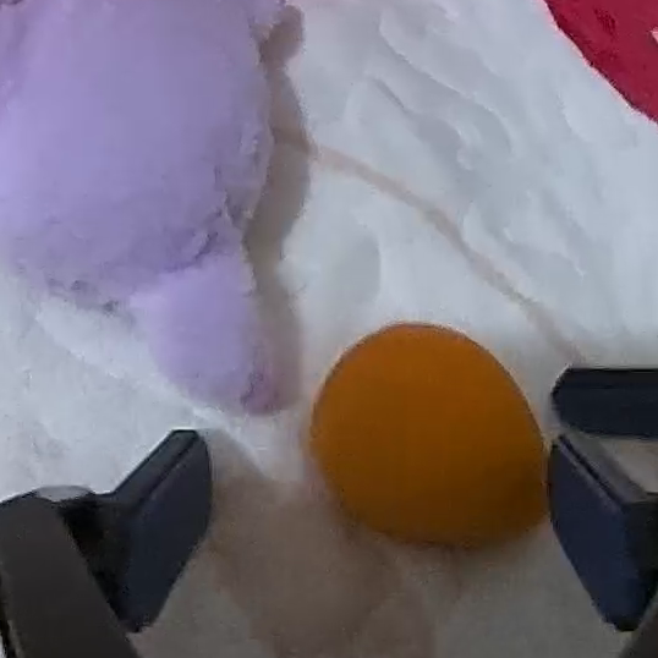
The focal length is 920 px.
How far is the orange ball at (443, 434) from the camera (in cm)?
17.5
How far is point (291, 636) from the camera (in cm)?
15.6
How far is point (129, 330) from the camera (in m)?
0.176
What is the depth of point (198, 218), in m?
0.164
